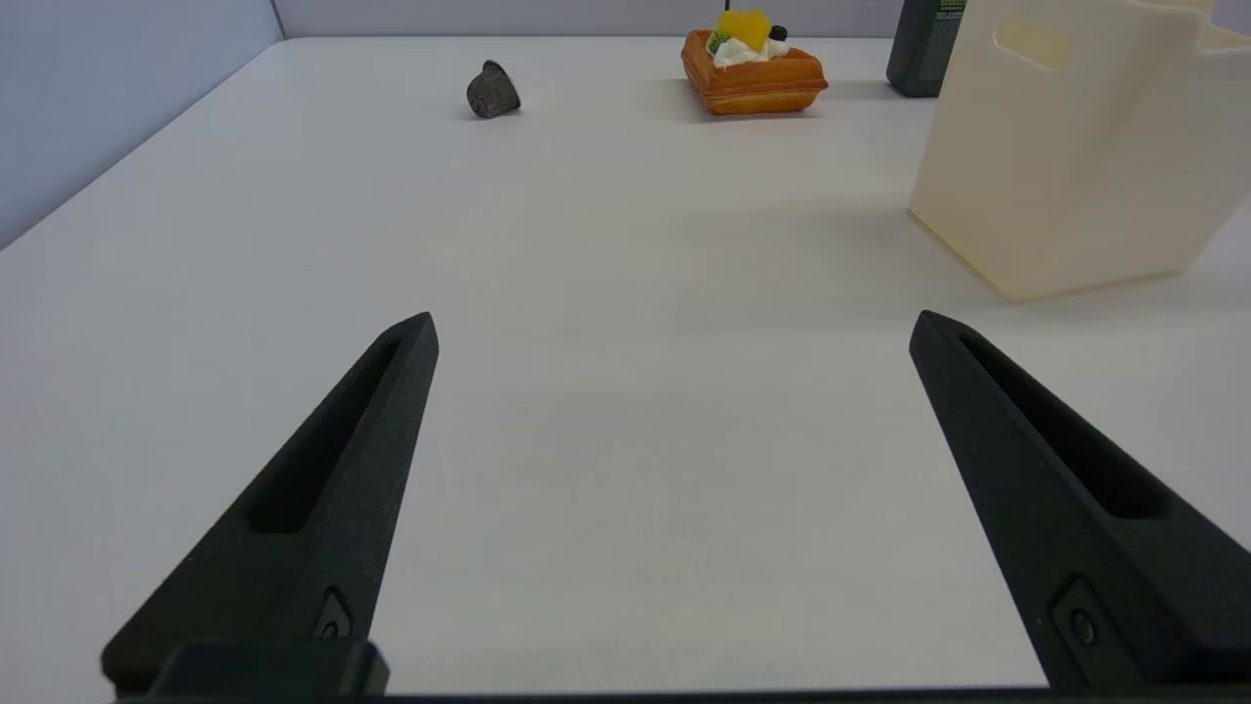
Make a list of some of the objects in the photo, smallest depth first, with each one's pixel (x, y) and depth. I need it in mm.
cream plastic container: [1072, 145], 233 mm
waffle pastry: [792, 81], 417 mm

